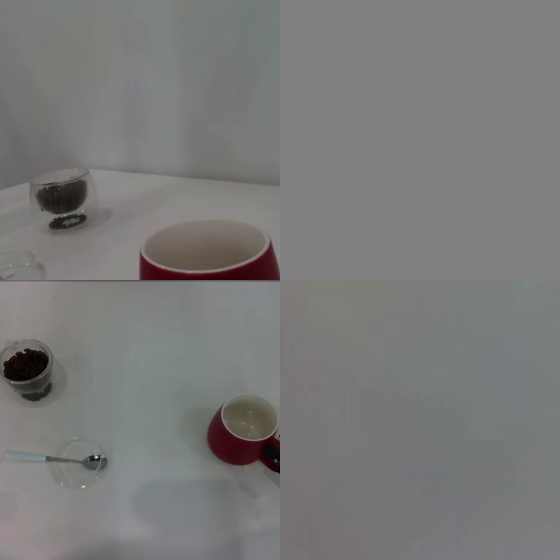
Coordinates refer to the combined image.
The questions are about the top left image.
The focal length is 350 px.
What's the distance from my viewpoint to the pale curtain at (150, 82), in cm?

Approximately 69.7 cm

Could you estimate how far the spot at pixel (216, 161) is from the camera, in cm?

Approximately 63.5 cm

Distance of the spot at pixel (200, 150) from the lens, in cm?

Approximately 65.1 cm

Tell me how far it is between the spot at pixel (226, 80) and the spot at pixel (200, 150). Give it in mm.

Approximately 136 mm

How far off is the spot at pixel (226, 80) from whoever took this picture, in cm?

Approximately 59.2 cm

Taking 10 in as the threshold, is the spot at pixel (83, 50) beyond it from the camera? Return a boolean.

True

